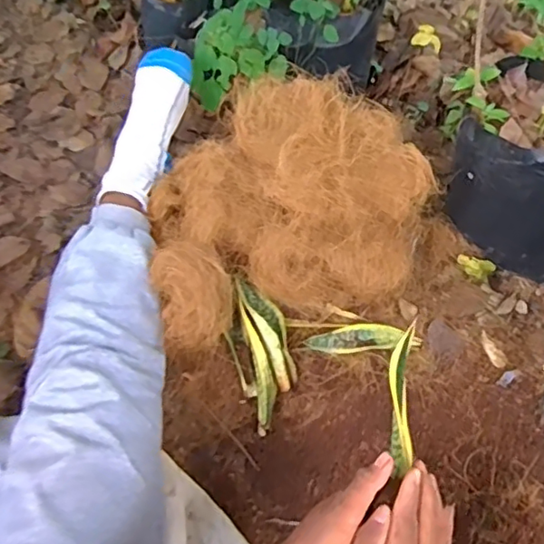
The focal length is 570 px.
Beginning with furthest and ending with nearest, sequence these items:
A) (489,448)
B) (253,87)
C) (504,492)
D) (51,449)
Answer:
(253,87) > (489,448) > (504,492) > (51,449)

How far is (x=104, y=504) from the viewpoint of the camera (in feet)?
1.773

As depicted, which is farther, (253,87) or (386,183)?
(253,87)

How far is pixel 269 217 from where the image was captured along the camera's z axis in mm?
769

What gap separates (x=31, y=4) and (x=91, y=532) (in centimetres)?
115.3

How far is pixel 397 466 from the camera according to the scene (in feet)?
1.586

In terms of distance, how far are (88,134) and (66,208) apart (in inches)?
6.37

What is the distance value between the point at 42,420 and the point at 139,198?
1.193 ft

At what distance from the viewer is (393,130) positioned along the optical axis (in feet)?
2.486

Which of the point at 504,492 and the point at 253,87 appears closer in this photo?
the point at 504,492

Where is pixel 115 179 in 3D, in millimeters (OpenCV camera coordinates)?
(-229, -135, 843)

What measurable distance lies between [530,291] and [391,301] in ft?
0.718

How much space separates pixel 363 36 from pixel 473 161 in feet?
1.135

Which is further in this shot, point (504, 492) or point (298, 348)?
point (298, 348)

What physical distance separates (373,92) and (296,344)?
1.850 feet

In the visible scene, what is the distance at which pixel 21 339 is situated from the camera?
0.789 meters

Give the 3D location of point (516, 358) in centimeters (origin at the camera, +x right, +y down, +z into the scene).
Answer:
(32.8, 11.6, 77.1)

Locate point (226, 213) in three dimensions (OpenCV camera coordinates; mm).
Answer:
(-61, -78, 762)

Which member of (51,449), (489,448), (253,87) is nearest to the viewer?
(51,449)

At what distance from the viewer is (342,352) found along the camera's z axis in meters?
0.748

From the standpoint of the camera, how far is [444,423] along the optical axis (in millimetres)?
725

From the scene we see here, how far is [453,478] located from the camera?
677mm

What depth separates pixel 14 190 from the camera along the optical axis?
0.941m
